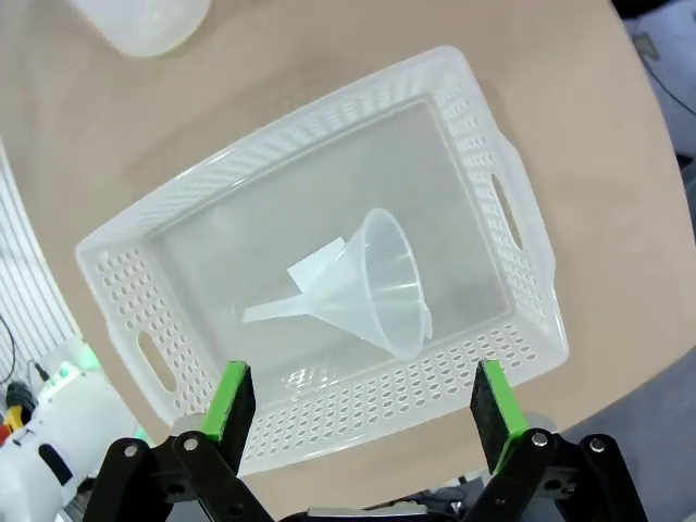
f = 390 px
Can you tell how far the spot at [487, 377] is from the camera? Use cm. 12.1 centimetres
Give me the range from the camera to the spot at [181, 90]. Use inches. 11.0 inches
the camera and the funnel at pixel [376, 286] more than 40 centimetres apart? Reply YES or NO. NO
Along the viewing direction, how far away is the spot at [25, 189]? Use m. 0.304 metres
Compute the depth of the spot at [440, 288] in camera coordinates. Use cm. 30.9 centimetres
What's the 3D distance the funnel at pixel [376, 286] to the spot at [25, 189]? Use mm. 371 millimetres
